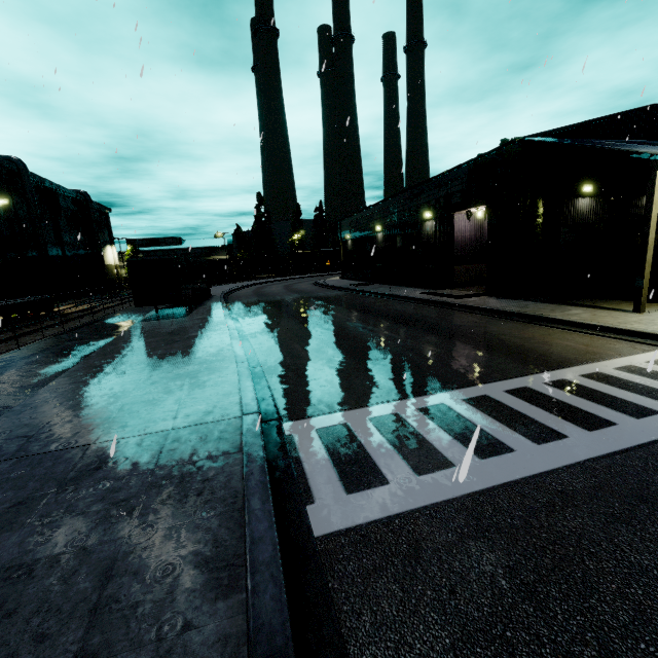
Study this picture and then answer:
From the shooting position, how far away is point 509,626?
8.93ft

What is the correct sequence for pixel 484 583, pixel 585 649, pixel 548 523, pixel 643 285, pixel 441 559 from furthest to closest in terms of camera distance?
pixel 643 285
pixel 548 523
pixel 441 559
pixel 484 583
pixel 585 649

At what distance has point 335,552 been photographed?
139 inches

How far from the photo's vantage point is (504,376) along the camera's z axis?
26.0ft

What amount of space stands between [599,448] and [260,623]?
17.0 feet

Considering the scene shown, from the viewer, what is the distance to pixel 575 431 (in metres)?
5.45

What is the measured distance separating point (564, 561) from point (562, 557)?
45 millimetres

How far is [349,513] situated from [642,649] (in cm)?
265

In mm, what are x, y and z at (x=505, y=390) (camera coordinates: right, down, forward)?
(3860, 1339, 7203)

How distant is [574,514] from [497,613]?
1.71 m

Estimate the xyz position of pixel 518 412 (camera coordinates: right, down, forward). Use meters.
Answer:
(3.57, 1.58, 6.19)

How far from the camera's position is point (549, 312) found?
44.8ft

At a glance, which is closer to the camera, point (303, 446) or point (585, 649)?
point (585, 649)

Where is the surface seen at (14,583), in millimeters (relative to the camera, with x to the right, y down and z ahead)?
(-3010, 2438, 3152)

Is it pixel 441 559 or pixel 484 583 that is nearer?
pixel 484 583

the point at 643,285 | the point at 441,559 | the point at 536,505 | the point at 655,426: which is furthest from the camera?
the point at 643,285

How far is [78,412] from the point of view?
7023 millimetres

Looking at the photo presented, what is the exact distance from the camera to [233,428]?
5.86 metres

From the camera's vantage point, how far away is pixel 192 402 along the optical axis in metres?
7.11

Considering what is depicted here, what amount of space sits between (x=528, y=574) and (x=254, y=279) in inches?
2532

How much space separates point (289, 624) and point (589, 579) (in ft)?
9.08

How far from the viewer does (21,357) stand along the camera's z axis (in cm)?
1345
